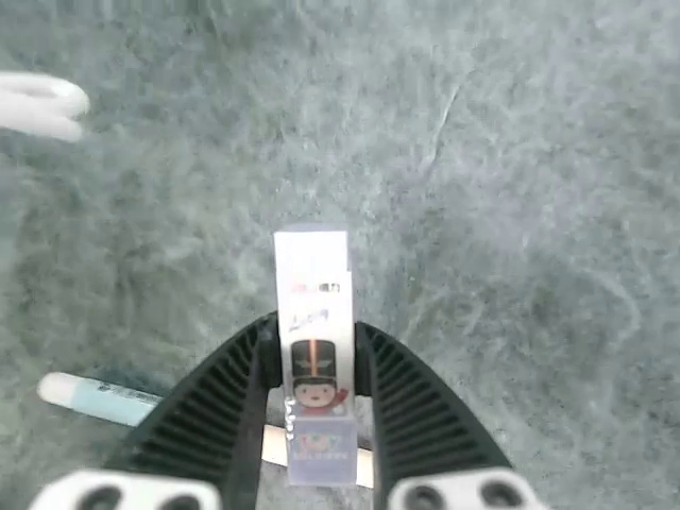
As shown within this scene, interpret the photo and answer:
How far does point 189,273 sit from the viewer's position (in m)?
0.18

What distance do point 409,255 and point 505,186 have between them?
4.5 cm

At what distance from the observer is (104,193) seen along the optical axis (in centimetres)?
18.9

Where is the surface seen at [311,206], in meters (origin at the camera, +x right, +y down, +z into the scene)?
(-0.014, -0.019, 0.184)

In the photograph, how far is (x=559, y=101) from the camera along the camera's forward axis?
183mm

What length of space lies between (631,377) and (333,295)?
12.4 cm

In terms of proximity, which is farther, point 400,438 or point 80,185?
point 80,185

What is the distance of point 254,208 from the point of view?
185 millimetres

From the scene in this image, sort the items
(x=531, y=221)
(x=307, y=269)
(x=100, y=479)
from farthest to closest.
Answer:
(x=531, y=221)
(x=307, y=269)
(x=100, y=479)

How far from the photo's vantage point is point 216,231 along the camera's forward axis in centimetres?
18.6

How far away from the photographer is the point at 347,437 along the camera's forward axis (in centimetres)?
12.6

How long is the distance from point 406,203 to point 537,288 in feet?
0.19

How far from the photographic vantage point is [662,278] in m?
0.18

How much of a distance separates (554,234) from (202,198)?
0.441ft

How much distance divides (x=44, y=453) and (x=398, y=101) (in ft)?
0.64

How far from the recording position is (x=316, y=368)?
0.405 ft

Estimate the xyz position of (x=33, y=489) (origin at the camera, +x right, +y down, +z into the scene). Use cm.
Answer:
(-12.3, 9.1, 18.5)

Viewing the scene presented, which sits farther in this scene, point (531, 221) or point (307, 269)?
point (531, 221)

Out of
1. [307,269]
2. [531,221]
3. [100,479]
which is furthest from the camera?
[531,221]

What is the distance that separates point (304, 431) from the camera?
12.5cm

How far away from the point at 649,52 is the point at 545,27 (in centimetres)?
4.1

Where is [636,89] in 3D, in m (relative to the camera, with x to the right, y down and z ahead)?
(0.109, -0.063, 0.182)
